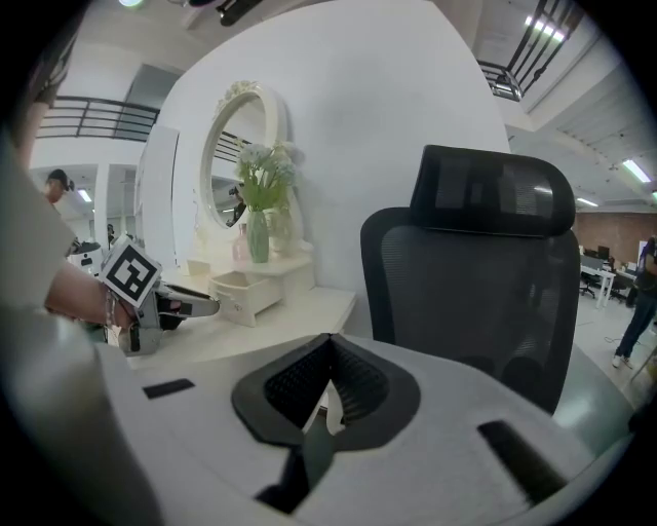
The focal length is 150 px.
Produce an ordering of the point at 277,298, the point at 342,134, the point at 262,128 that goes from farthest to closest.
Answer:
1. the point at 262,128
2. the point at 342,134
3. the point at 277,298

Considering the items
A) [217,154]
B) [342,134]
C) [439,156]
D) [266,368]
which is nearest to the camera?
[266,368]

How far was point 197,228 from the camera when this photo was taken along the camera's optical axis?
62.0cm

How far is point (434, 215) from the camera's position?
0.23m

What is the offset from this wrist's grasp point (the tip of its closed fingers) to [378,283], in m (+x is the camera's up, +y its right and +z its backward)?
(0.007, 0.096, -0.170)

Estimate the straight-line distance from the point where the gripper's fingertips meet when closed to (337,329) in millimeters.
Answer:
180

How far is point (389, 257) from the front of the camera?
0.28 meters

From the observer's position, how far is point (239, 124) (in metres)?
0.49

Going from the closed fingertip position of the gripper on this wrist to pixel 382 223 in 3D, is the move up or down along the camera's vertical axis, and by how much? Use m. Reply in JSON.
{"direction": "up", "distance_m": 0.120}

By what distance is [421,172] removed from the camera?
0.21 m

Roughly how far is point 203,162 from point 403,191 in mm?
878

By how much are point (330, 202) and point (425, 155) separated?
261 millimetres

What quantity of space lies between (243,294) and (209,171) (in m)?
0.75

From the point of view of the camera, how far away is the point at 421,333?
248 millimetres

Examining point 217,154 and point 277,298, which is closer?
point 277,298

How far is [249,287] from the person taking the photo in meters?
0.25

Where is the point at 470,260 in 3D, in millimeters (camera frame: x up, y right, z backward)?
(-4, 258, -226)

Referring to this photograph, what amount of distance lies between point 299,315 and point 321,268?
18.4 centimetres

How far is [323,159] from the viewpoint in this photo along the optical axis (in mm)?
393

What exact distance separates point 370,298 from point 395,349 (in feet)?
0.65

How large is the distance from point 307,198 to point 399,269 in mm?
322

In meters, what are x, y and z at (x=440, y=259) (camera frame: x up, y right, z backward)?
(-0.002, 0.201, -0.246)

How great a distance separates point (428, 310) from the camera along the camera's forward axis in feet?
0.81

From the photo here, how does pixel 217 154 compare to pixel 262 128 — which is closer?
pixel 262 128

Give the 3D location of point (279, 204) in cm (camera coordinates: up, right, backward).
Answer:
(13.7, -13.0, -37.6)

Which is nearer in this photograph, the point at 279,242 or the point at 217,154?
the point at 279,242

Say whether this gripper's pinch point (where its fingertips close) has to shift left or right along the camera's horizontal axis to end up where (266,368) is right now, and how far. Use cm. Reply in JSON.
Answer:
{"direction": "left", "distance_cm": 2.3}
